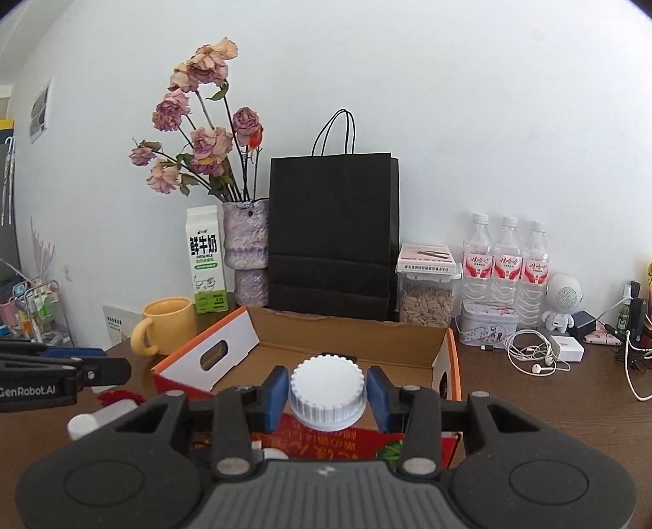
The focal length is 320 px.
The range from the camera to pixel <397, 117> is 0.603 m.
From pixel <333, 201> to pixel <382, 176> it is 0.105 m.
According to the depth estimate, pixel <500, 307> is 0.523 m from the camera.
